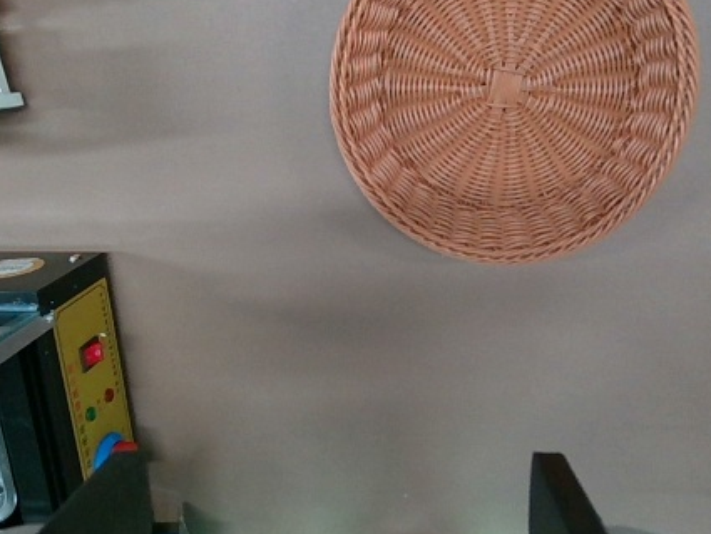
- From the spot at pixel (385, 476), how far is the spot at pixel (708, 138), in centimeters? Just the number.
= 47
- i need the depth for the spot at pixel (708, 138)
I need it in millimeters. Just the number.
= 553
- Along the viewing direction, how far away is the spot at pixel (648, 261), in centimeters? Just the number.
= 60
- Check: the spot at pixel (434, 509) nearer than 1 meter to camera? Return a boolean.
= true
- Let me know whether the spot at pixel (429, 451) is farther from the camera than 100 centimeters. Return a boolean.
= false
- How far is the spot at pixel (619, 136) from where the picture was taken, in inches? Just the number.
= 22
